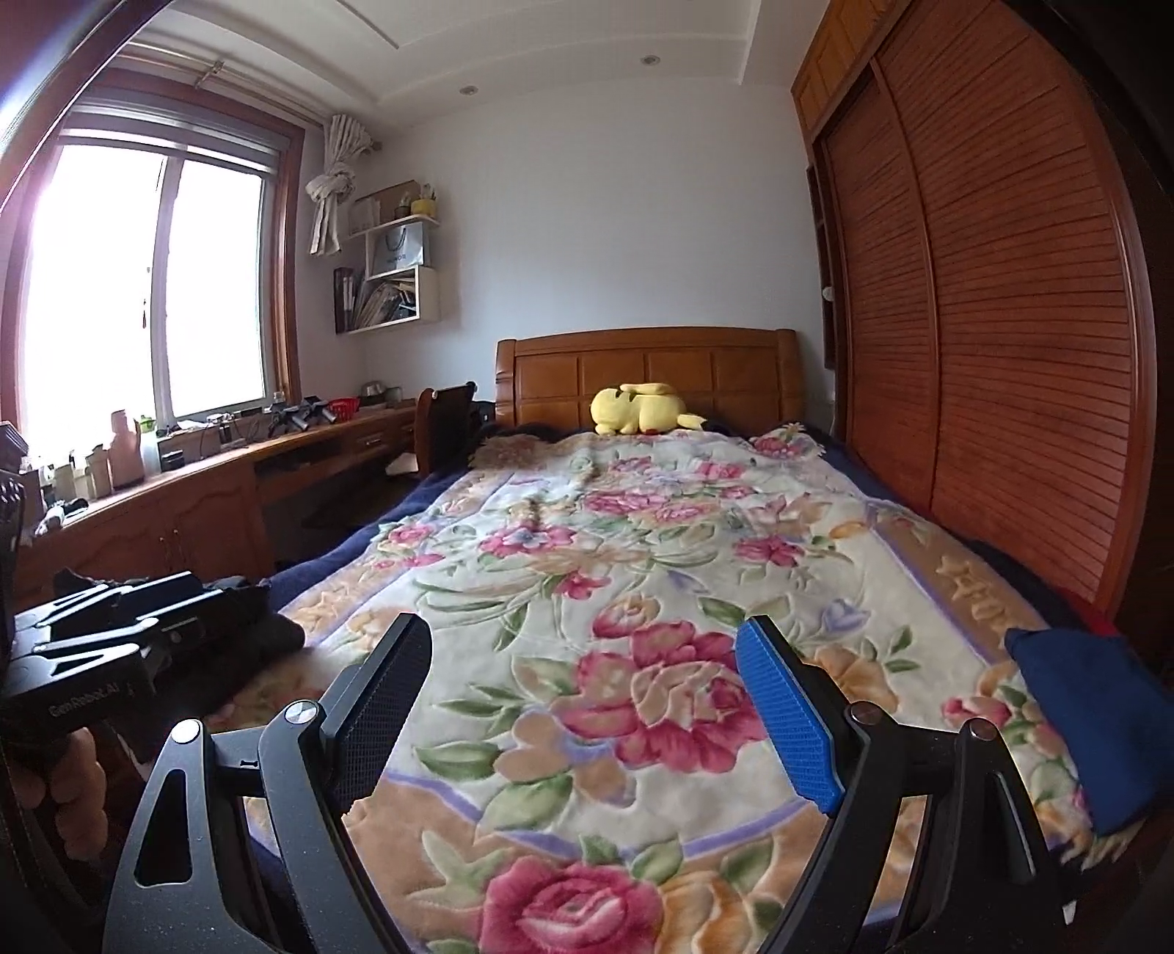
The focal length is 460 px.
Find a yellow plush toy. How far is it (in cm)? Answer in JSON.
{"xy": [650, 409], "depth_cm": 168.0}
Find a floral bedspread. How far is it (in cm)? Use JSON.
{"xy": [585, 787], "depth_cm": 34.5}
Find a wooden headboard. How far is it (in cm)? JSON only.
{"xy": [735, 376], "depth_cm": 181.1}
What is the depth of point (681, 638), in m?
0.58
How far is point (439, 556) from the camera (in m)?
0.91
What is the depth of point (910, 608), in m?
0.51
